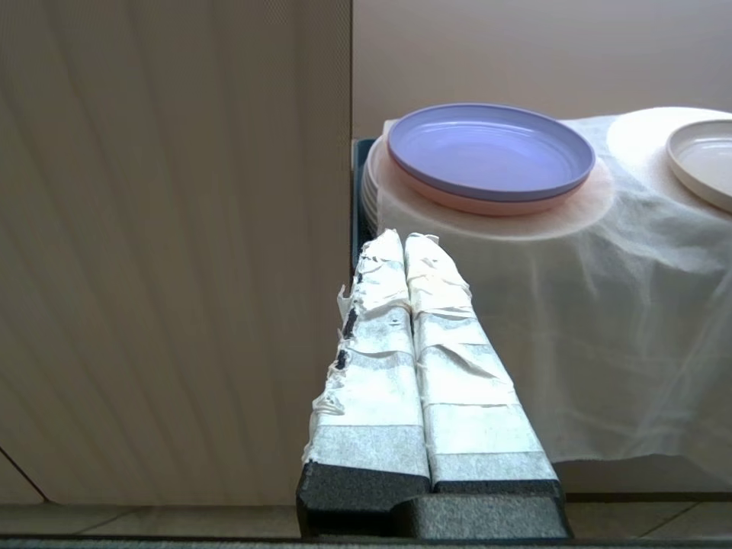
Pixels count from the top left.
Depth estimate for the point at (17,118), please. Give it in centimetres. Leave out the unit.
30.5
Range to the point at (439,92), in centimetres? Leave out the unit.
66.5
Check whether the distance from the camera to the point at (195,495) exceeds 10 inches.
yes
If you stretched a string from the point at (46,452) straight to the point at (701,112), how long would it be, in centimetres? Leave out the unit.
88.8
